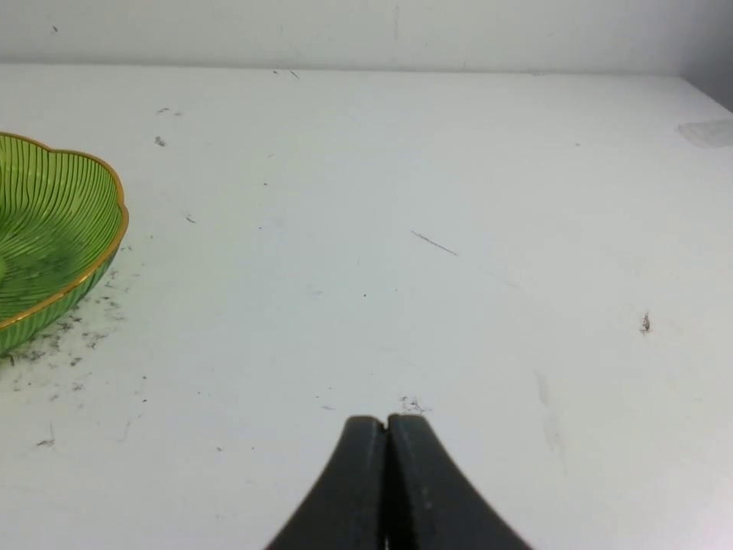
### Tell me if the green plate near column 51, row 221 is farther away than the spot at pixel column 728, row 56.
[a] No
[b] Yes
a

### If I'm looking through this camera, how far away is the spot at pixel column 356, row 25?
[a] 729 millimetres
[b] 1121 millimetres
a

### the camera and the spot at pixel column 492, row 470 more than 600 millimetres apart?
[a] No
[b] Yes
a

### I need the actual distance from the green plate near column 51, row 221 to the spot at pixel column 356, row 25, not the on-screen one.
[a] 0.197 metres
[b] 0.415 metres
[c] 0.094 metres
b

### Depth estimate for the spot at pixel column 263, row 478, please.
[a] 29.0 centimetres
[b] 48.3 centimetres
a

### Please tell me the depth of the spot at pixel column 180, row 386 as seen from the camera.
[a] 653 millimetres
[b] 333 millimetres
b

